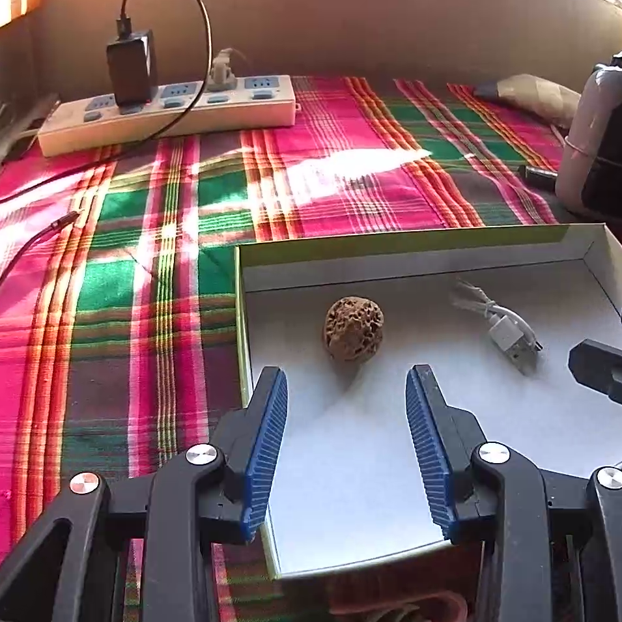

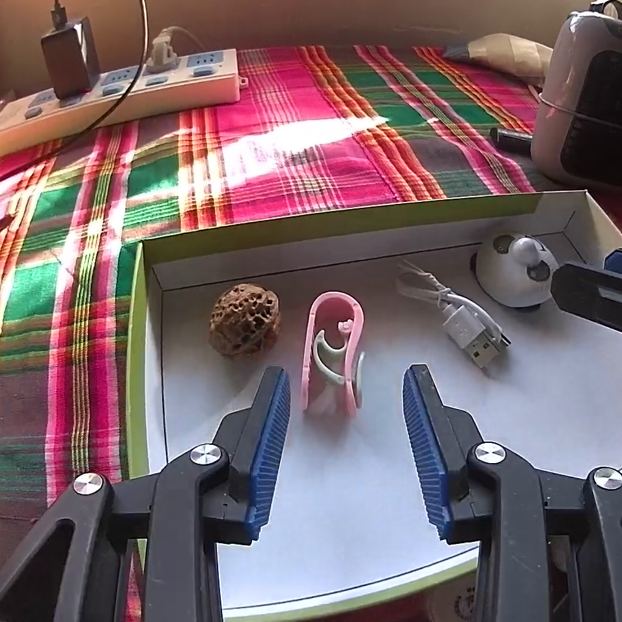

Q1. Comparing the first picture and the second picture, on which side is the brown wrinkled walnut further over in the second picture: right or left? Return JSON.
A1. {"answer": "left"}

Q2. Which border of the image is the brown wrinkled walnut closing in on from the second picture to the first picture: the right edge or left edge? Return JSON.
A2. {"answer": "right edge"}

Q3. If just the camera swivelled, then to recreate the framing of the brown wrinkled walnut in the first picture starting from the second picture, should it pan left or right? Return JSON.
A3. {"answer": "left"}

